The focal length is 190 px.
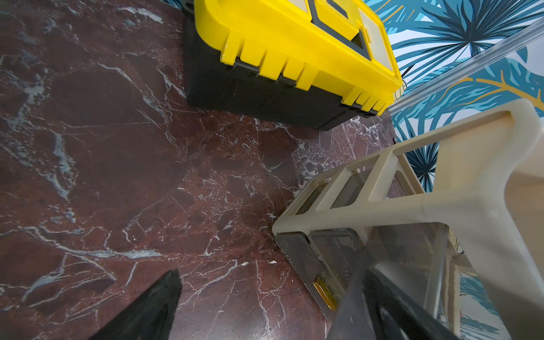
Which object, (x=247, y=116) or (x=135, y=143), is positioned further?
(x=247, y=116)

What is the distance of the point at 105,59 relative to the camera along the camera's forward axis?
24.5cm

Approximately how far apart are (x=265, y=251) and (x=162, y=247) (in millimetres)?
146

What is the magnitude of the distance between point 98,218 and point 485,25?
89.9cm

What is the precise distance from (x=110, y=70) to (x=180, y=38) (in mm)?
123

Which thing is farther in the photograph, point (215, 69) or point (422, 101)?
point (422, 101)

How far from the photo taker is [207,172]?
0.281 meters

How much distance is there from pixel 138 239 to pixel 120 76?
19.7cm

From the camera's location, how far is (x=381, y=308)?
0.080m

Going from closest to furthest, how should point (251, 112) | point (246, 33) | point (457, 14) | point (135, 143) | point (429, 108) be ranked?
1. point (246, 33)
2. point (135, 143)
3. point (251, 112)
4. point (457, 14)
5. point (429, 108)

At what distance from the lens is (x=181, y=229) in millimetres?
243

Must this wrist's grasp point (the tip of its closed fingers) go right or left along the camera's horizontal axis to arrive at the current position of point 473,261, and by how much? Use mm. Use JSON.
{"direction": "right", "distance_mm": 142}

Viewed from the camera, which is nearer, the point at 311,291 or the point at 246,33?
the point at 246,33

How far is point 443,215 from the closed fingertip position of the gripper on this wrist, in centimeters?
13.0

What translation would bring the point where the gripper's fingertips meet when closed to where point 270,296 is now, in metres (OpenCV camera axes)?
(-0.002, 0.128, 0.190)

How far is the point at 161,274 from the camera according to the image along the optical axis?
8.62 inches

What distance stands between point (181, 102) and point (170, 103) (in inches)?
0.58

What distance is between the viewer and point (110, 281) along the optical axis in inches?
7.64

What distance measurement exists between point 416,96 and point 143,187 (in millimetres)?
912

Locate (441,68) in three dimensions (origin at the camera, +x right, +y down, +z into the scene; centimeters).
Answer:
(56.6, -31.6, 63.4)

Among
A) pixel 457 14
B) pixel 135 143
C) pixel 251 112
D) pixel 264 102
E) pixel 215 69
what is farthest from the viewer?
pixel 457 14

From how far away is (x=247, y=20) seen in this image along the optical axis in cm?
17.1

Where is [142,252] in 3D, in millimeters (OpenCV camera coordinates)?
(-145, 87, 215)

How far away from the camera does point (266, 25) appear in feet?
0.590

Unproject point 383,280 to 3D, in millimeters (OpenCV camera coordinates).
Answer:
(48, 45, 82)

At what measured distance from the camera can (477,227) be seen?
0.123 metres

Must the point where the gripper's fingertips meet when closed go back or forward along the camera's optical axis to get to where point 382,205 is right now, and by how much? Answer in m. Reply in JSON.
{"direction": "forward", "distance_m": 0.078}
